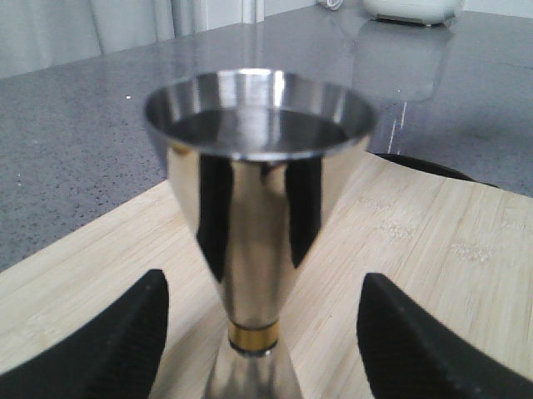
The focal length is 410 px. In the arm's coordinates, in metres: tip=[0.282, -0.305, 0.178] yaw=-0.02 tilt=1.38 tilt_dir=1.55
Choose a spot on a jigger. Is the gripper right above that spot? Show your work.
Jigger: pixel (278, 169)
Spot straight below the gripper: (265, 299)
Error right in the image ≈ 0.001 m
Error up in the image ≈ -0.024 m (measured parallel to the ground, though from here the point appears above the landing spot)
Image right, in the arm's axes = (cos(yaw), sin(yaw)) = (cos(-0.02), sin(-0.02)) = (1.000, -0.020)
Image up, in the arm's axes = (-sin(yaw), cos(yaw)) = (0.020, 1.000)
Move = error right * image right + error up * image up = 0.001 * (1.000, -0.020) + (-0.024) * (0.020, 1.000) = (0.001, -0.024) m
New position = tip + move = (0.282, -0.305) + (0.001, -0.024) = (0.283, -0.329) m
Length of the move = sqrt(0.001^2 + (-0.024)^2) = 0.024 m
Lined up (within 0.02 m)? 0.024 >= 0.02, so no
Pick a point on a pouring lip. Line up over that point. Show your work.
Pouring lip: pixel (356, 128)
Spot straight below the gripper: (265, 299)
Error right in the image ≈ 0.019 m
Error up in the image ≈ -0.002 m
Image right, in the arm's axes = (cos(yaw), sin(yaw)) = (cos(-0.02), sin(-0.02)) = (1.000, -0.020)
Image up, in the arm's axes = (-sin(yaw), cos(yaw)) = (0.020, 1.000)
Move = error right * image right + error up * image up = 0.019 * (1.000, -0.020) + (-0.002) * (0.020, 1.000) = (0.019, -0.002) m
New position = tip + move = (0.282, -0.305) + (0.019, -0.002) = (0.301, -0.307) m
Length of the move = sqrt(0.019^2 + (-0.002)^2) = 0.019 m
Lined up before moving (within 0.02 m)? 0.019 < 0.02, so yes
